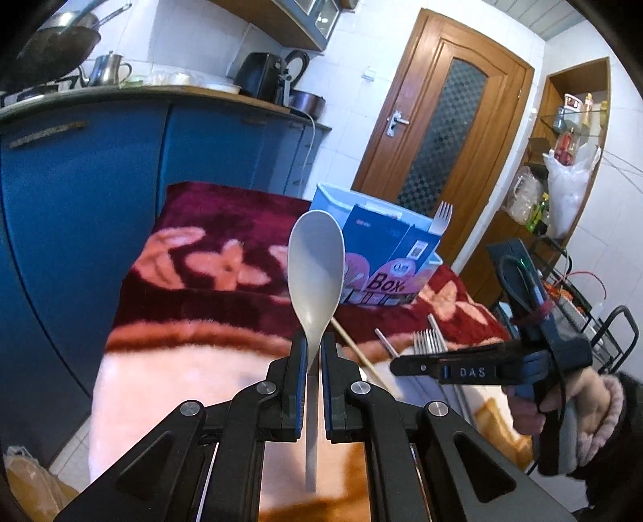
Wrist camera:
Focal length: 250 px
farther of the wooden door @ (438, 133) and the blue utensil box @ (382, 249):
wooden door
direct distance pixel (162, 350)–the blue utensil box @ (382, 249) (cm):
22.0
depth to the white plastic spoon @ (316, 273) (cm):
12.4
